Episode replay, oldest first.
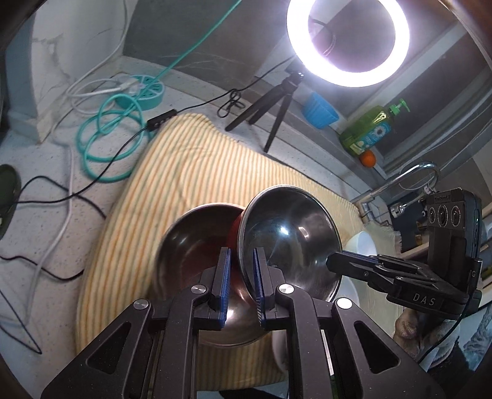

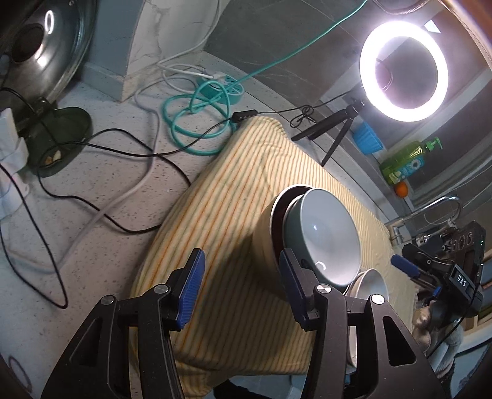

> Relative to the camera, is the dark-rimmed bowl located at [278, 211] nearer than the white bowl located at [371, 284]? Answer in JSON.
{"result": true}
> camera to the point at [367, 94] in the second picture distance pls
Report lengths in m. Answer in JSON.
{"result_m": 0.294}
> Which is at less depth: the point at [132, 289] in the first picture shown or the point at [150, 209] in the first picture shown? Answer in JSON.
{"result": "point at [132, 289] in the first picture shown"}
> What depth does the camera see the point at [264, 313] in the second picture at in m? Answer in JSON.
{"result_m": 0.202}
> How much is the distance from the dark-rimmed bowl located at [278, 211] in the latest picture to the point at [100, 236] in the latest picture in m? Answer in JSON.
{"result_m": 0.204}
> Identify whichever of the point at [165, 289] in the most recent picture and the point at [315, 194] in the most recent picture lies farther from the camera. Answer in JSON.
{"result": "point at [315, 194] in the most recent picture"}
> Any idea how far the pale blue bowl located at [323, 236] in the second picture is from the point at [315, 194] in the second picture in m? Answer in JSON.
{"result_m": 0.046}
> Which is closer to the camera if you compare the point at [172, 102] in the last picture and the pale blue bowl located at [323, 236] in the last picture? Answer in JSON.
{"result": "pale blue bowl located at [323, 236] in the last picture"}
